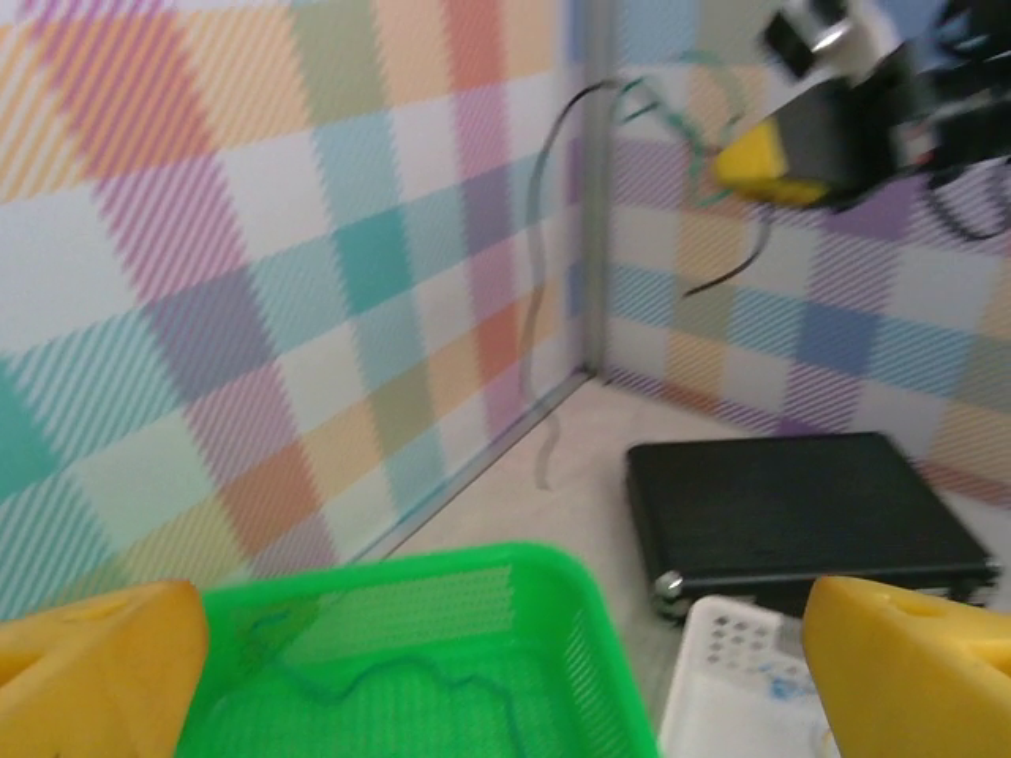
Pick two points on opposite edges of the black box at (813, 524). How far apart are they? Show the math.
True span ≈ 29.7 cm
Opposite edges: (638, 533), (956, 518)
Apparent span = sqrt((956 - 638)^2 + (533 - 518)^2) = 318 px
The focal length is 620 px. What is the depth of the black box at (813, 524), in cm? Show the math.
Distance from the camera = focal length * true span / apparent span = 620 * 29.7 / 318 = 57.9 cm
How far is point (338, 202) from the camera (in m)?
0.547
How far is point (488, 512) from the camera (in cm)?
72.0
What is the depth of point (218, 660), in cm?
52.2
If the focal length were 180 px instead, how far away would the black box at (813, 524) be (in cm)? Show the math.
Distance from the camera = focal length * true span / apparent span = 180 * 29.7 / 318 = 16.8 cm
